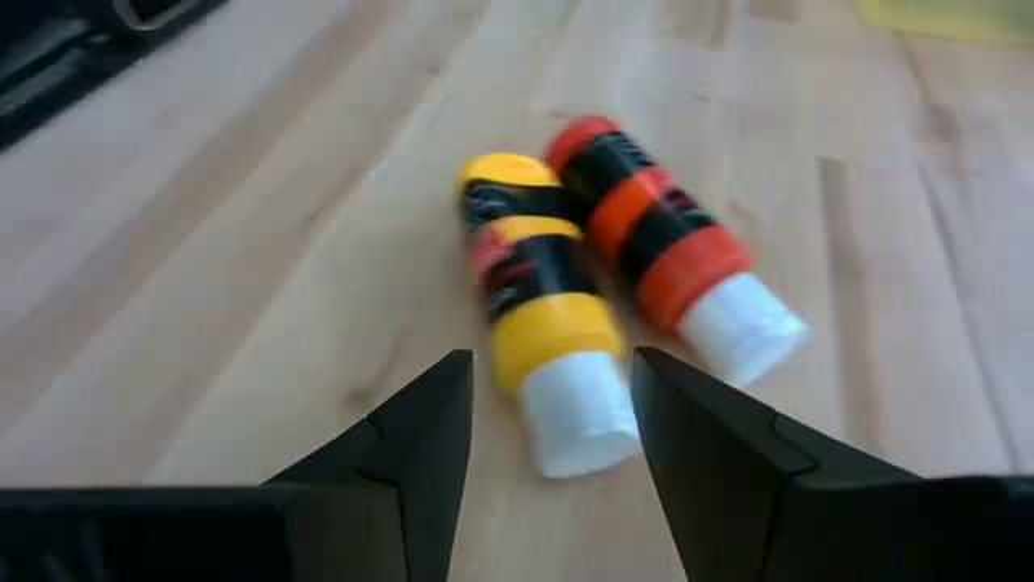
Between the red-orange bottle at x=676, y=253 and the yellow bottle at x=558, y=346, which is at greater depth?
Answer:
The red-orange bottle.
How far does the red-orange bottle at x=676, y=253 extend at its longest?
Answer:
About 4.0 inches.
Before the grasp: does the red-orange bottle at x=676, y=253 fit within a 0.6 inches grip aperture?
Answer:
No.
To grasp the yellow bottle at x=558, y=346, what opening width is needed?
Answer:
About 1.2 inches.
